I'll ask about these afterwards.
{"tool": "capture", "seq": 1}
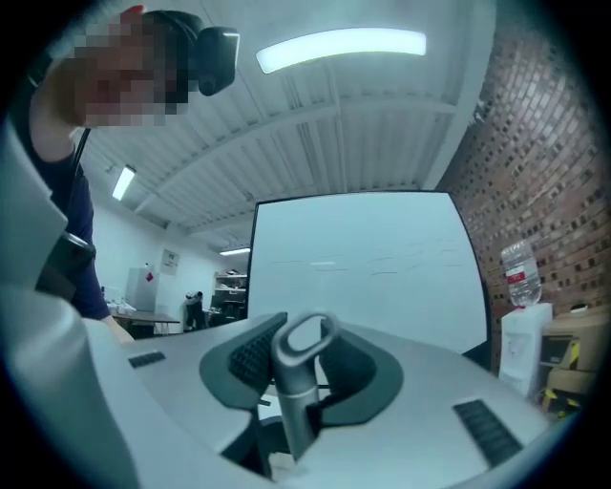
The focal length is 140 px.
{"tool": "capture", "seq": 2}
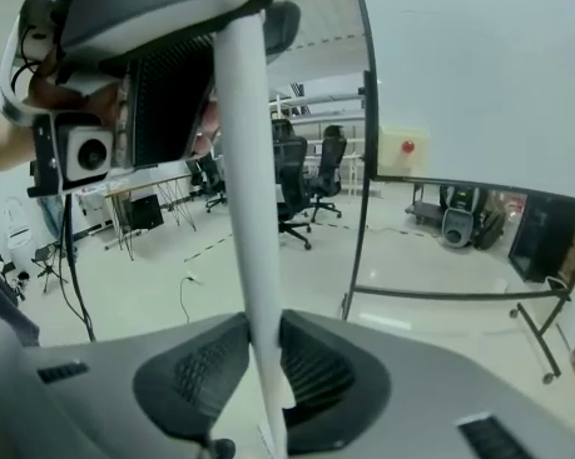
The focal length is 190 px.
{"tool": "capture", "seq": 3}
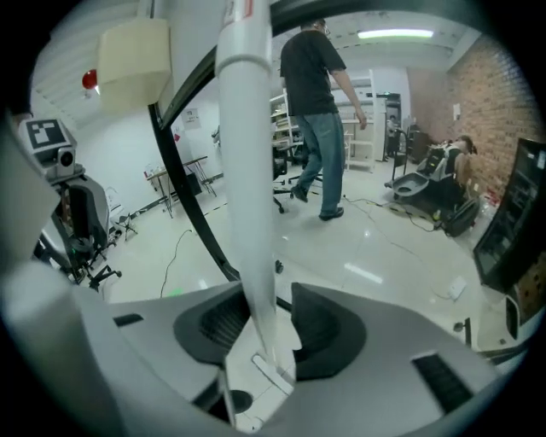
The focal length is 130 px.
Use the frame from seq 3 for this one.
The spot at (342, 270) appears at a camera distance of 0.72 m.
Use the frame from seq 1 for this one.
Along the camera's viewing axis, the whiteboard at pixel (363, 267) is 0.59 m out.
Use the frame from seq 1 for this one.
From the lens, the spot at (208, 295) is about 3.74 m away.
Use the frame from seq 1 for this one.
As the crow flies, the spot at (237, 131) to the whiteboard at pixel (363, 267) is 1.95 m.
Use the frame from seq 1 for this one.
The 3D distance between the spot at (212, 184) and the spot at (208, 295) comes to 3.36 m.
